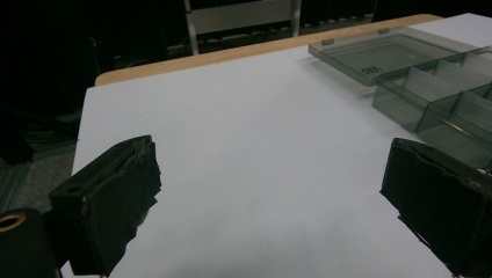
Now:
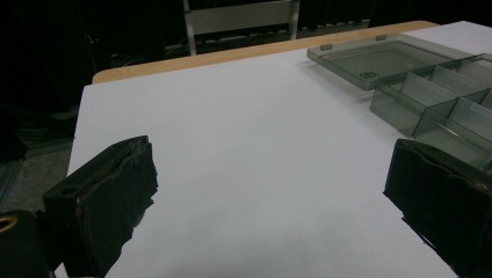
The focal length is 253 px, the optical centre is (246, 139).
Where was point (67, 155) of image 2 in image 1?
[72, 157]
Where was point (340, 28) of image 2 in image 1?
[342, 24]
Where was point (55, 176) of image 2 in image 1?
[61, 178]
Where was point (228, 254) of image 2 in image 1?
[230, 253]
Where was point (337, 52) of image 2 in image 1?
[338, 47]
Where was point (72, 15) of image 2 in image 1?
[75, 18]
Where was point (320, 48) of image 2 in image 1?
[322, 43]
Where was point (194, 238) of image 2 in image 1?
[197, 237]
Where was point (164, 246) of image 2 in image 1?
[167, 245]
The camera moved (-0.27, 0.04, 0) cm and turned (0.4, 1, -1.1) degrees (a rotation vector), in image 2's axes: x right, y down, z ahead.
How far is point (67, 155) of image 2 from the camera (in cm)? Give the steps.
In image 1: (72, 157)
Lens distortion: small
Without the rotation = (72, 157) rotated by (-0.4, -1, 1.1) degrees = (65, 156)
Disparity in x = 65 - 67 = -2 px, too small to triangulate
Estimated depth ≈ 117.1 cm
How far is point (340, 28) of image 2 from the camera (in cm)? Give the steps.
In image 1: (342, 24)
Lens distortion: small
Without the rotation = (342, 24) rotated by (-0.4, -1, 1.1) degrees = (339, 29)
Disparity in x = 339 - 340 = -1 px, too small to triangulate
Estimated depth ≈ 231.0 cm
